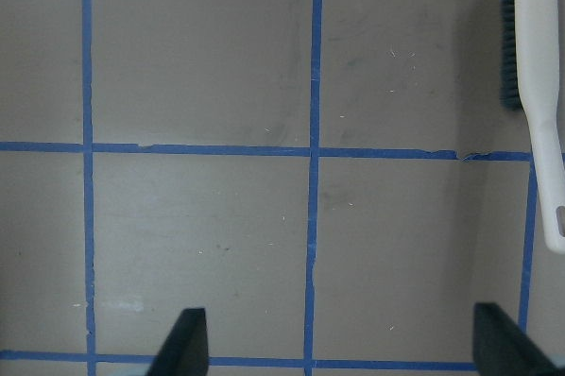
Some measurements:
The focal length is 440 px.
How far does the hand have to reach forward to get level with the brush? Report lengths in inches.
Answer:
10.4 inches
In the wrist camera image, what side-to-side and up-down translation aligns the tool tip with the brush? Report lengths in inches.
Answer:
right 8.1 inches, then up 3.7 inches
